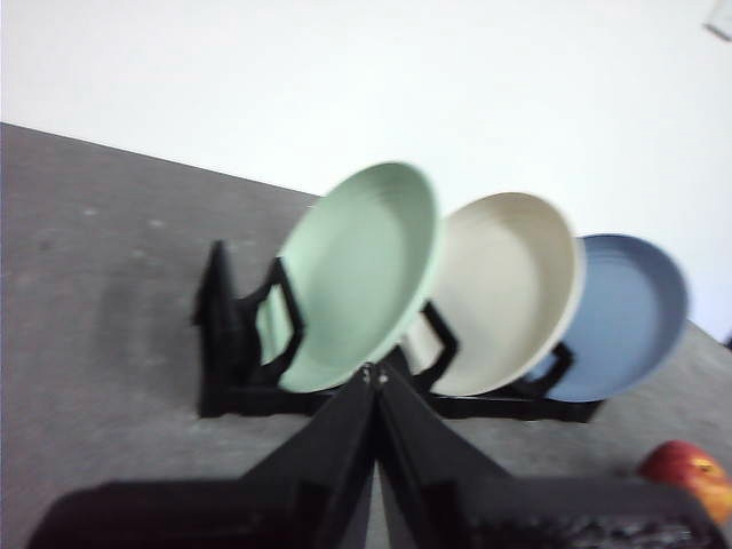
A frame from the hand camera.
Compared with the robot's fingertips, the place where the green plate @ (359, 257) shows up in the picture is higher.
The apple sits 17 in from the gripper's fingertips.
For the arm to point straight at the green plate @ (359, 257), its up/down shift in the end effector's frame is 3 in down.
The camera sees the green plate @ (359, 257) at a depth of 17 in.
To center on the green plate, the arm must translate left.
